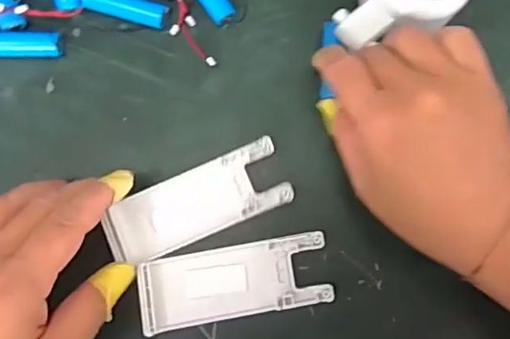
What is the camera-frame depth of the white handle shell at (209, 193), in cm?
30.1
